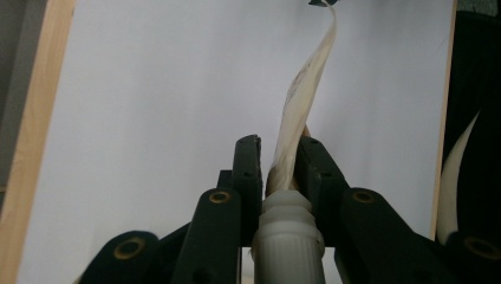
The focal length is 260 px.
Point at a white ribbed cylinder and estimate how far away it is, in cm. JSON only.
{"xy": [287, 244], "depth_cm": 6.7}
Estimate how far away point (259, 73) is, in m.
0.293
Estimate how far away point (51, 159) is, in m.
0.362
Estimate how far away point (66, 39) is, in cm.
39.9
